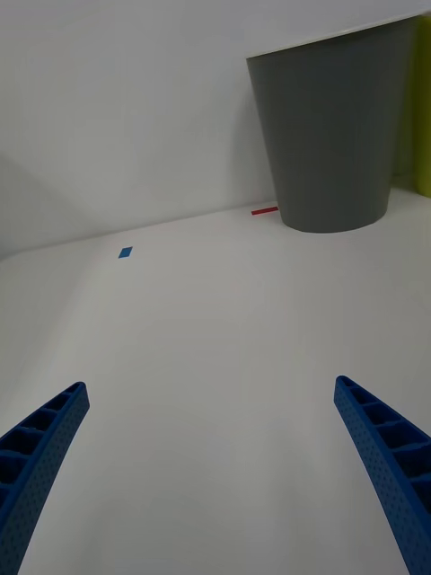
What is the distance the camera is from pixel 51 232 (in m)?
0.680

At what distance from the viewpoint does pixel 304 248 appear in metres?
0.472

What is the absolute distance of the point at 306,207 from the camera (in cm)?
48.6

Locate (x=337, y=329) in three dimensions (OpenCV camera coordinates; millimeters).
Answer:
(114, 37, 327)

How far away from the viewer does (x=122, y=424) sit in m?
0.286

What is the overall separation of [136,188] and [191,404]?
1.506 feet

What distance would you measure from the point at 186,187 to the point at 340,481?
53.1 cm

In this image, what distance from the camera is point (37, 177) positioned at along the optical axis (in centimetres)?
62.5

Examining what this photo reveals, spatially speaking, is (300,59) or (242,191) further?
(242,191)

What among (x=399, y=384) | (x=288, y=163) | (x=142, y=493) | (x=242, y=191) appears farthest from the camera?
(x=242, y=191)

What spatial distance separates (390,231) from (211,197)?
0.311 meters

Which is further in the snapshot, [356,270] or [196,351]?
[356,270]

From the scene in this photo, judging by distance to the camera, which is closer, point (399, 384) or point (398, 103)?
point (399, 384)

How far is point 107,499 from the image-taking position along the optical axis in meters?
0.236

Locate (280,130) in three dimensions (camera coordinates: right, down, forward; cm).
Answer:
(8.3, -20.0, 44.2)

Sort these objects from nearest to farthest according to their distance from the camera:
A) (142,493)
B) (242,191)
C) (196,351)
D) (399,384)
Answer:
1. (142,493)
2. (399,384)
3. (196,351)
4. (242,191)

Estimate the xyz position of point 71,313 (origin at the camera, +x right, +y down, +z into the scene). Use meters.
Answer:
(-0.185, 0.030, 0.455)

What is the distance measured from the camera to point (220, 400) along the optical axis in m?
0.286

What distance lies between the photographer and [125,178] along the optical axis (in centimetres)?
62.6

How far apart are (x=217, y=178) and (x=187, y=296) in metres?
0.285

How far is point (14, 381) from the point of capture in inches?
14.12

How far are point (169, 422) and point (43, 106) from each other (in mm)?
548

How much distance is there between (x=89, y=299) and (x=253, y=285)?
22.4 centimetres
